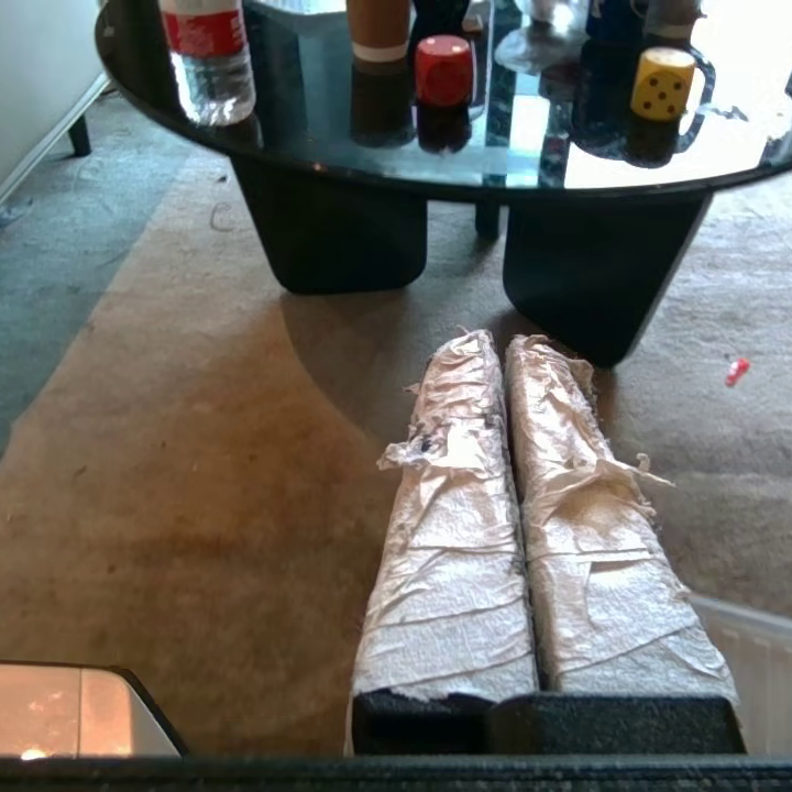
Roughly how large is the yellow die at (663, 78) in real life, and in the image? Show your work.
True span ≈ 6.4 cm
Endpoints: (655, 119), (670, 47)
Apparent span = √((670 − 655)² + (119 − 47)²) = 74 px
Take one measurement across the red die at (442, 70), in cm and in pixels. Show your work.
True span ≈ 5.3 cm
Endpoints: (416, 70), (473, 70)
Apparent span = 473 − 416 = 57 px
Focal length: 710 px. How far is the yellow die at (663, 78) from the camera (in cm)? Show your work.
Depth = focal length × true span / apparent span = 710 × 6.4 / 74 = 61.4 cm
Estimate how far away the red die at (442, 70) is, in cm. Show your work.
Depth = focal length × true span / apparent span = 710 × 5.3 / 57 = 66.0 cm
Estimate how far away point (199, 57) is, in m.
0.590
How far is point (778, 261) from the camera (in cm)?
125.4
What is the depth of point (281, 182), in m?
0.983
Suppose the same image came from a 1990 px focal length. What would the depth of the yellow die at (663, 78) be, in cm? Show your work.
Depth = focal length × true span / apparent span = 1990 × 6.4 / 74 = 172.1 cm
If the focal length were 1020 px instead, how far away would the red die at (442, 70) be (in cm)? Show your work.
Depth = focal length × true span / apparent span = 1020 × 5.3 / 57 = 94.8 cm
